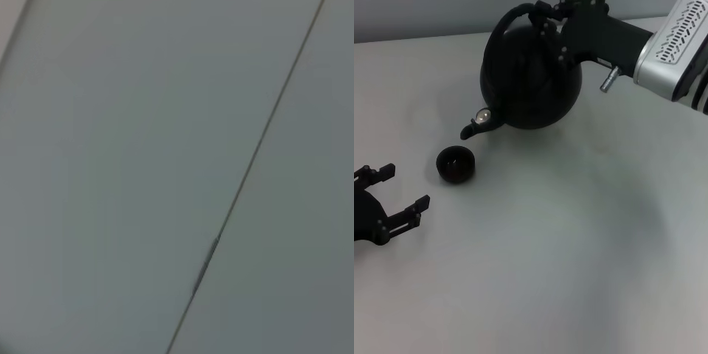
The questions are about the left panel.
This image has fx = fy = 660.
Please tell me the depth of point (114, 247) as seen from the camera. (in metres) 0.592 metres
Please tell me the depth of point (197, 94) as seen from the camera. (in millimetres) 571 millimetres
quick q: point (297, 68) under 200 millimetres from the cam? no
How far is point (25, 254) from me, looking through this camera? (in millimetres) 668 millimetres
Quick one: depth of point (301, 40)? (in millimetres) 516 millimetres
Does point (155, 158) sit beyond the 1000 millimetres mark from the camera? no
